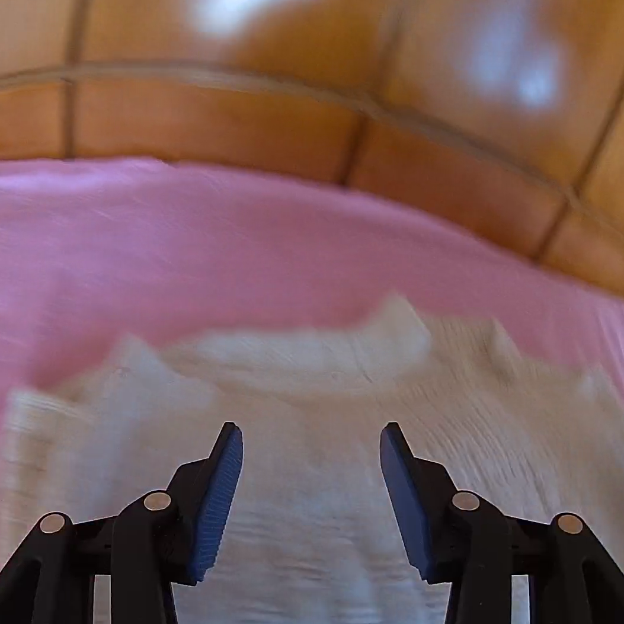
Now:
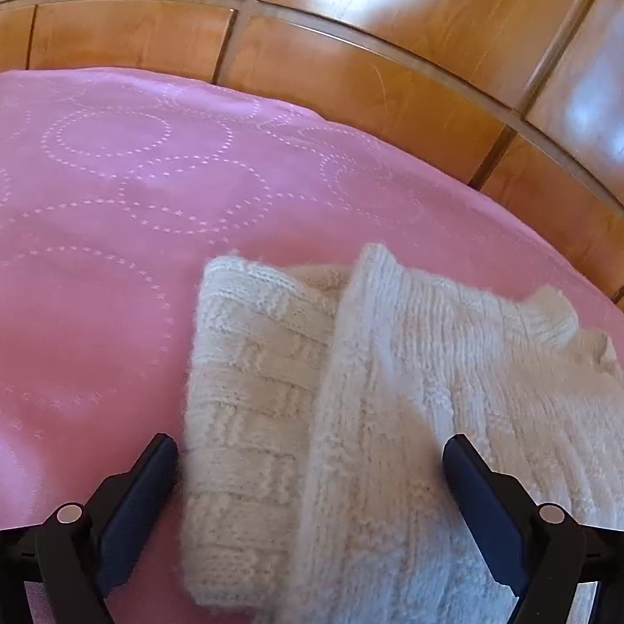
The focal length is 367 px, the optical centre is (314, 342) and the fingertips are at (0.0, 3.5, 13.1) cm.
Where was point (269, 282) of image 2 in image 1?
[38, 407]
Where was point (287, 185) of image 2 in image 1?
[102, 272]
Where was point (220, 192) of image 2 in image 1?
[39, 303]
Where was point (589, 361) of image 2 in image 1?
[466, 369]
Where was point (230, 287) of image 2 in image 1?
[20, 418]
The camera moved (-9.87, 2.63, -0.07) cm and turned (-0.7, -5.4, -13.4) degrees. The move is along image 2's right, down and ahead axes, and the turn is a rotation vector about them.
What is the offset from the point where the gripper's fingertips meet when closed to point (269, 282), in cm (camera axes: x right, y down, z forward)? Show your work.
Same point in image 1: (38, 407)
Lens distortion: too large to triangulate
Depth by eye: about 15.7 cm
Right of the camera = (x - centre x) * depth / focal length = (269 - 314) * 15.7 / 367 = -1.9 cm
Down from the camera = (y - centre y) * depth / focal length = (282 - 342) * 15.7 / 367 = -2.6 cm
Offset = (right, down, depth) - fingertips = (-1.9, -2.6, 15.7) - (0.0, 3.5, 13.1) = (-1.9, -6.1, 2.6) cm
Between the fingers? no
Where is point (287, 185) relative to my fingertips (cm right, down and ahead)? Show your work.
Same point in image 1: (102, 272)
Lens distortion: too large to triangulate
Depth by eye: about 25.1 cm
Right of the camera: about -2.0 cm
Down from the camera: about -11.5 cm
Offset = (right, down, depth) - fingertips = (-2.0, -11.5, 25.1) - (0.0, 3.5, 13.1) = (-2.0, -15.0, 12.0) cm
Between the fingers? no
